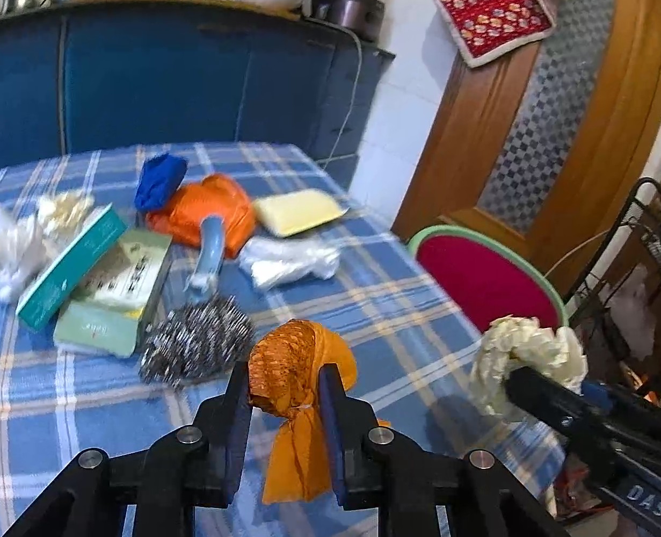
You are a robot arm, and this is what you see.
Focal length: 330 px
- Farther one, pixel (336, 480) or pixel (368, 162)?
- pixel (368, 162)
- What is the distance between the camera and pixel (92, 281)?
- 17.1 cm
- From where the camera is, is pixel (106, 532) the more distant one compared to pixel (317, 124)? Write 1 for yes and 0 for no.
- 0
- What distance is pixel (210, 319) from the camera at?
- 16.4 cm
